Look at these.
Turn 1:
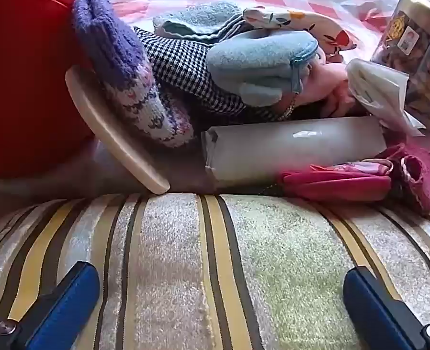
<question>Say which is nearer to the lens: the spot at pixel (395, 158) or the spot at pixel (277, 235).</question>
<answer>The closer one is the spot at pixel (277, 235).</answer>
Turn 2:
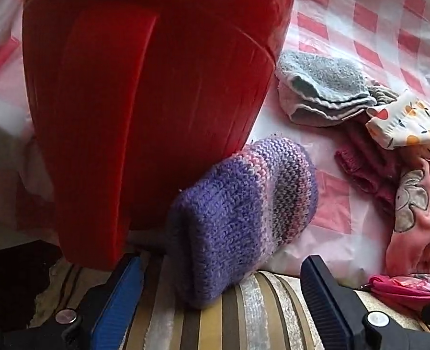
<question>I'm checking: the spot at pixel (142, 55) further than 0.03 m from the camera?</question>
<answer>Yes.</answer>
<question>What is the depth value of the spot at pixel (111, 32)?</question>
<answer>About 0.066 m from the camera.</answer>
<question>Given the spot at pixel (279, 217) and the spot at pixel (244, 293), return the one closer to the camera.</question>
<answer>Looks like the spot at pixel (244, 293).</answer>
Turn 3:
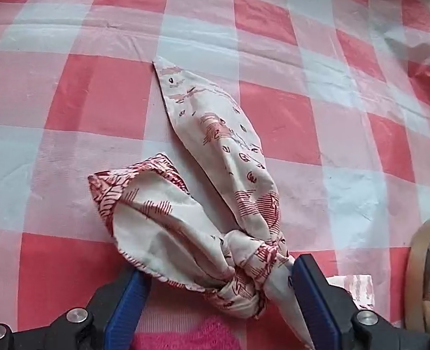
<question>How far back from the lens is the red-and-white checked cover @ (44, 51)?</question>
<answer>Around 0.154 m.</answer>
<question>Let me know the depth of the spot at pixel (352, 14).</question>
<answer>Somewhere near 0.272 m.</answer>
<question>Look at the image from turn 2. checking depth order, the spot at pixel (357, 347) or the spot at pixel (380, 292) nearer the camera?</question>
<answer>The spot at pixel (357, 347) is nearer the lens.</answer>
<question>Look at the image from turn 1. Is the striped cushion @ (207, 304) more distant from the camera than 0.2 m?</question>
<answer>No.</answer>
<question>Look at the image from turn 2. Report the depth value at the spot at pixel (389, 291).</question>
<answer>Maybe 0.170 m.</answer>
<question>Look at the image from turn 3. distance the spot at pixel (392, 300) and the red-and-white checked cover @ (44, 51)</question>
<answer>Roughly 0.286 m.</answer>
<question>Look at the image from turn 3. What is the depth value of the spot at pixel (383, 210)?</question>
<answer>Approximately 0.186 m.</answer>
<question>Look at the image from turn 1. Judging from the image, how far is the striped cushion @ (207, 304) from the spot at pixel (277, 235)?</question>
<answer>About 0.049 m.</answer>
